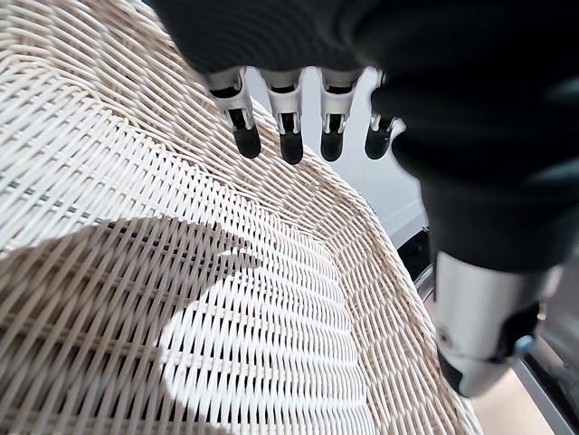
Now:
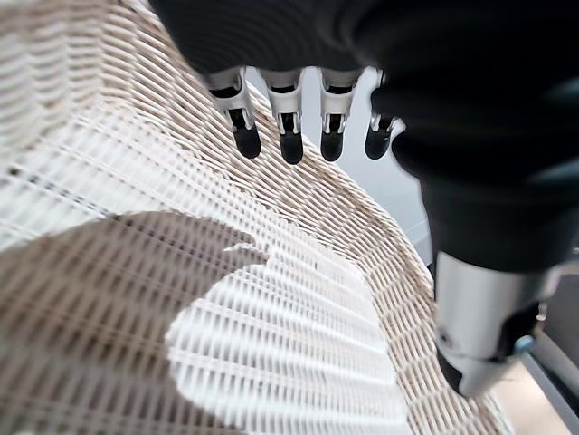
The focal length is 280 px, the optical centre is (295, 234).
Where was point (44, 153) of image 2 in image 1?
out of view
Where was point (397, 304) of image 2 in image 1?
[363, 284]
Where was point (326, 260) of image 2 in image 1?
[288, 240]
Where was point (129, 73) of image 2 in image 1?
[51, 30]
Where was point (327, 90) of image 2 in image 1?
on the gripper
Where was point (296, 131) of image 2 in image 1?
on the gripper
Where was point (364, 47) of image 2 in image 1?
on the gripper
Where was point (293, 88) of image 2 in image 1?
on the gripper
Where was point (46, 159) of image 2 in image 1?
out of view
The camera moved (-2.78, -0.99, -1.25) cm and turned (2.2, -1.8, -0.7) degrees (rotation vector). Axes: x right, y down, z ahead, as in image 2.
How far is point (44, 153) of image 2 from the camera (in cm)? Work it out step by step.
Match in image 1: out of view, so can't triangulate
Estimated depth ~ 13.0 cm
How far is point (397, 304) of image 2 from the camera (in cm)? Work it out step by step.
Match in image 1: (363, 284)
Lens distortion: small
With the camera's turn undone = (363, 284) rotated by (-2.2, 1.8, 0.7) degrees = (372, 297)
Disparity in x = 372 - 397 = -25 px
Pixels from centre = 372 - 295 = 77 px
Depth = (focal length * move right - pixels from centre * move ahead) / disparity = (280 * (-2.78) - 77 * (-1.25)) / (-25) = (-778.4 - (-96.25)) / (-25) = -682.15 / (-25) = 27.3 cm
